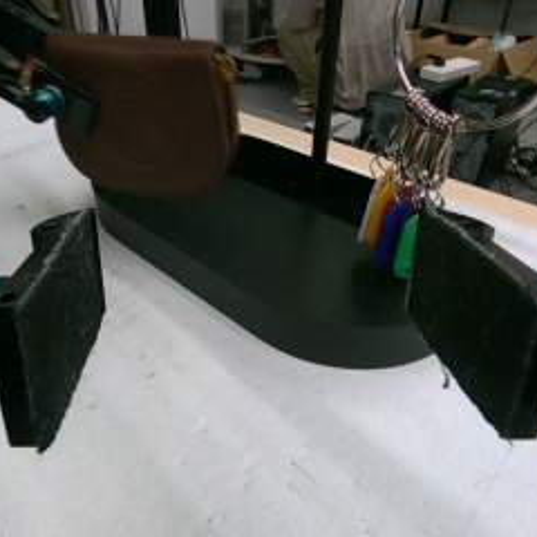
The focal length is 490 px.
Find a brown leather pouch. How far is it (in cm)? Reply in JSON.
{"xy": [155, 151], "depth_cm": 26.9}
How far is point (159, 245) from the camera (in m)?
0.308
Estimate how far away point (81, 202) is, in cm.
40.5
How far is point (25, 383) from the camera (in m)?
0.076
